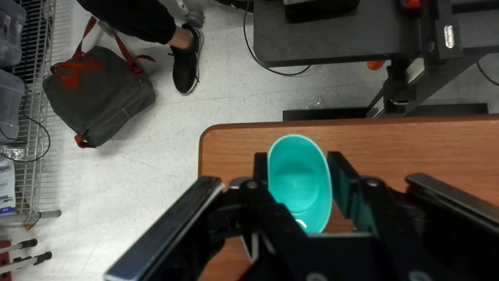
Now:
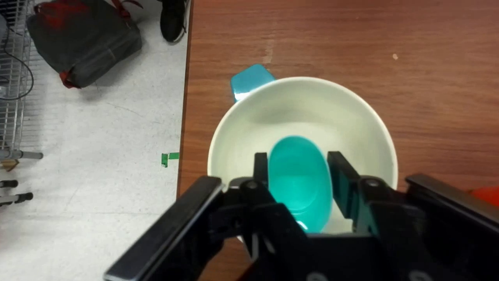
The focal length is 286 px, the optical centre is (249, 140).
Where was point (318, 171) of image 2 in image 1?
moved
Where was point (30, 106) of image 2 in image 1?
[48, 163]
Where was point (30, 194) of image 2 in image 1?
[49, 253]
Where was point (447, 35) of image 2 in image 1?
out of view
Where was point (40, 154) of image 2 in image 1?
[58, 212]
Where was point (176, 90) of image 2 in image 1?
[191, 141]
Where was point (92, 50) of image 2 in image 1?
[106, 110]
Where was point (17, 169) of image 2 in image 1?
[36, 227]
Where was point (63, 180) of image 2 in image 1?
[81, 239]
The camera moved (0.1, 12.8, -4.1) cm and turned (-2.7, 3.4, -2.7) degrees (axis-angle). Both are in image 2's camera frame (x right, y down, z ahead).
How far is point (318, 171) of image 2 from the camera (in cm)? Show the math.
In image 1: it moved, so can't triangulate
Estimated depth ≈ 18.2 cm
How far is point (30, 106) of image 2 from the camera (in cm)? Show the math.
In image 1: (48, 163)
Lens distortion: small
With the camera's turn undone = (48, 163) rotated by (2.7, -3.4, 2.7) degrees = (21, 140)
Parallax in y = 140 - 106 = 34 px
Pixels from centre = 140 - 140 = 0 px
Depth = (focal length × move down - pixels from centre × move ahead) / parallax = (286 × 12.8 - 0 × (-4.1)) / 34 = (3660.8 - 0) / 34 = 3660.8 / 34 = 107.7 cm
